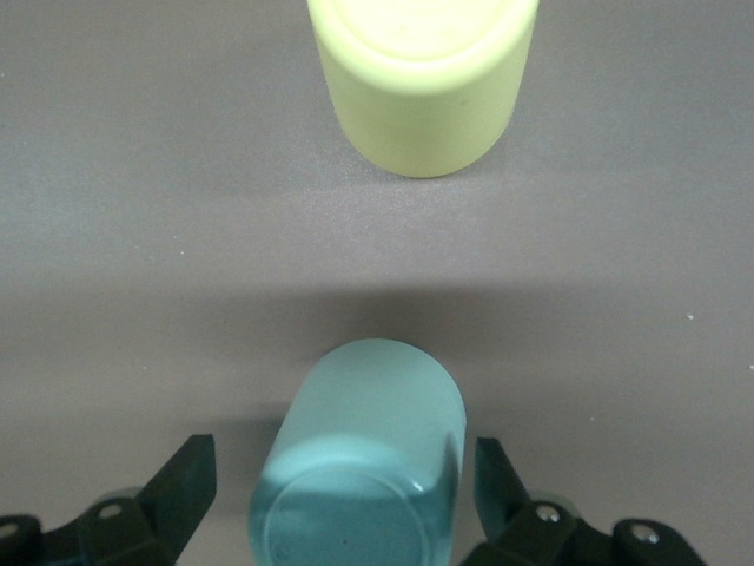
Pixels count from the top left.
Robot, is the yellow cup under 30 centimetres from your finger tips? Format: JSON
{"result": true}

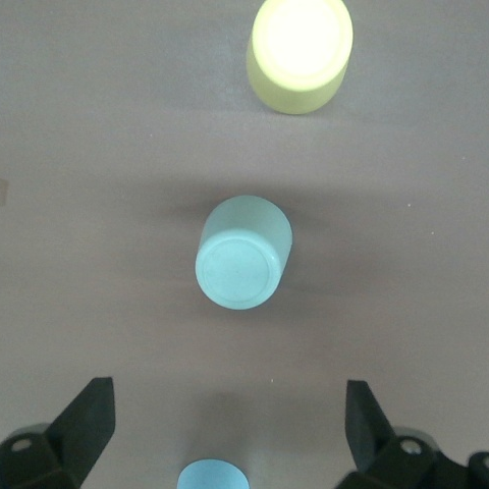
Robot, is the yellow cup under 8 centimetres from your finger tips? Format: JSON
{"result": false}

